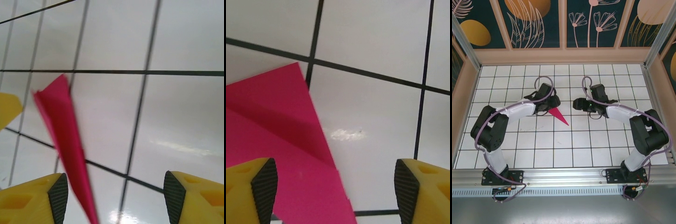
Tool tip moves 6.4 cm along its heading. Still short of the paper plane at (263,136) afterwards? Yes or no?
=> no
Should the TCP slide left or right to align with the paper plane at (263,136)?
=> left
